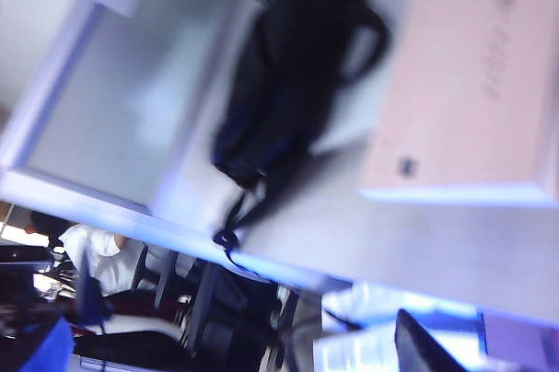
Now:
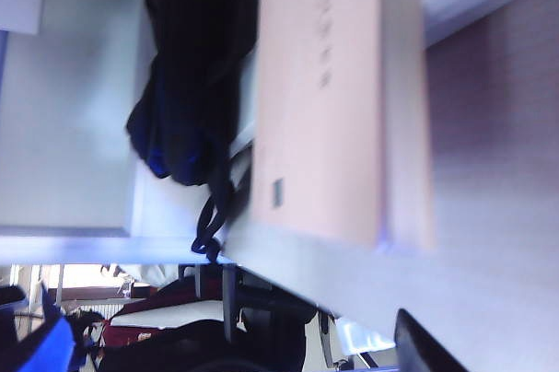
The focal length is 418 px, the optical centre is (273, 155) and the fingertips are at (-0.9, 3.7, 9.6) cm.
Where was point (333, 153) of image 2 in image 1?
[491, 134]
